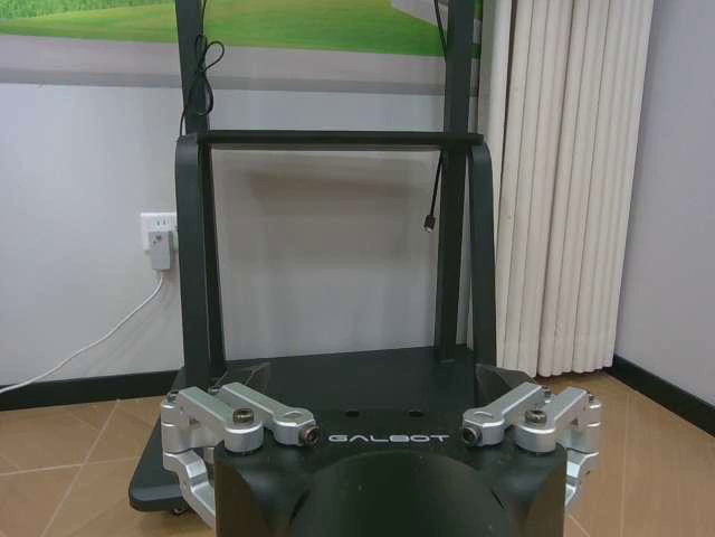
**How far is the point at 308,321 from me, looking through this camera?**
approx. 1072 millimeters

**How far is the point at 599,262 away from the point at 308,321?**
approx. 711 millimeters

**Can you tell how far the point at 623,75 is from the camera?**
approx. 930 millimeters

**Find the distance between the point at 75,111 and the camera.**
approx. 861 millimeters

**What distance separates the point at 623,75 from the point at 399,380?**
approx. 820 millimeters

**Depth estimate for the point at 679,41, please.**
approx. 893 millimeters

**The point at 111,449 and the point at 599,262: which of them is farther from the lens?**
the point at 599,262

